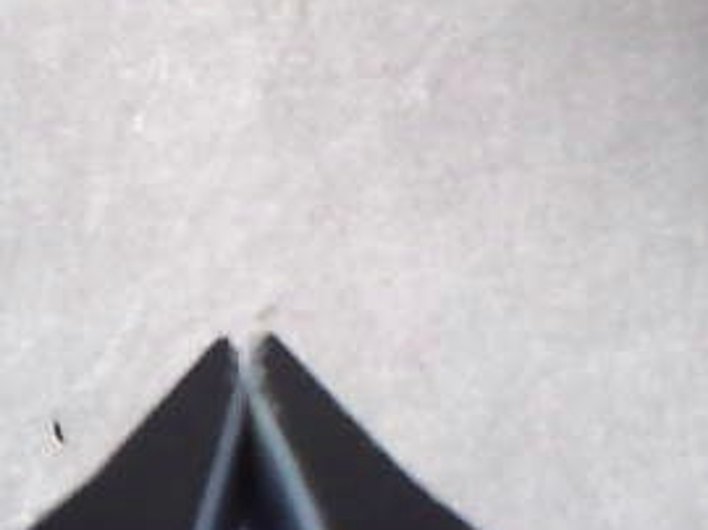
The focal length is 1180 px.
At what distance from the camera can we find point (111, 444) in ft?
1.086

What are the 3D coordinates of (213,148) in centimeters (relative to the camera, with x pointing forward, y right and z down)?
(33.3, -4.0, -3.3)

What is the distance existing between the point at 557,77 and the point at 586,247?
47 mm

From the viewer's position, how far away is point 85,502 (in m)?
0.092

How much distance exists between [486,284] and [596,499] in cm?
6.1

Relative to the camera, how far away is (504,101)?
12.89 inches

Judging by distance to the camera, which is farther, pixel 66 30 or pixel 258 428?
pixel 66 30

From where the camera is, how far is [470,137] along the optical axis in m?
0.328

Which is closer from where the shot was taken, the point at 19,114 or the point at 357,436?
the point at 357,436

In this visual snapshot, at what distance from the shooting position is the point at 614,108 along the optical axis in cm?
32.5

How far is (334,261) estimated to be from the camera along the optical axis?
12.95 inches

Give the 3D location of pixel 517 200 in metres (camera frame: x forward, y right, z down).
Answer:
(0.326, 0.044, -0.018)

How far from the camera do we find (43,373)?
33.3 centimetres

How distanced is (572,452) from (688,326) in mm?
45

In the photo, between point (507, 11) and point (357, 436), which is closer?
point (357, 436)

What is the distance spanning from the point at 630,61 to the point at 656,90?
10 mm

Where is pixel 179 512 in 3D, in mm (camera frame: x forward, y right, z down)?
(91, -13, 19)

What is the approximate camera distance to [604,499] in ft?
1.053

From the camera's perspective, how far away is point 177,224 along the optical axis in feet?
1.091

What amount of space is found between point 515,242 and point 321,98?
2.62 inches

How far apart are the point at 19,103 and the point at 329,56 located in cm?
9.2
